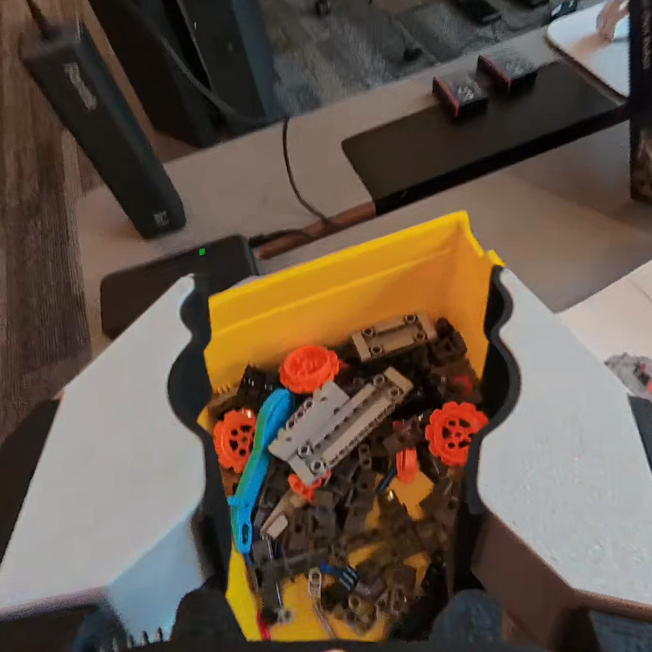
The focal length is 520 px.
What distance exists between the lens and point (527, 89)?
52.2cm

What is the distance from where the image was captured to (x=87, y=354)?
135.0 cm

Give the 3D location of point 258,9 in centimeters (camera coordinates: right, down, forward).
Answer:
(-21.5, -103.4, 171.3)

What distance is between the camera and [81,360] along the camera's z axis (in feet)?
4.412

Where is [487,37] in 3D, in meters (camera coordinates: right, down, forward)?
(0.570, -1.007, 1.792)

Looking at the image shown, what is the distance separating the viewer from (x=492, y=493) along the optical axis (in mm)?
72

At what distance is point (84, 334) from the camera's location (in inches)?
54.60

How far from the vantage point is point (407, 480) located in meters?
0.329

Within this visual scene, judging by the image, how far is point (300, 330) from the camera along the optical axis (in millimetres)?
350

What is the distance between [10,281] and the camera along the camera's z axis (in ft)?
5.064

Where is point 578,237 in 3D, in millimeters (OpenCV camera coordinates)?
(206, -71, 413)

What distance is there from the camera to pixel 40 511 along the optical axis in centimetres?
7.3
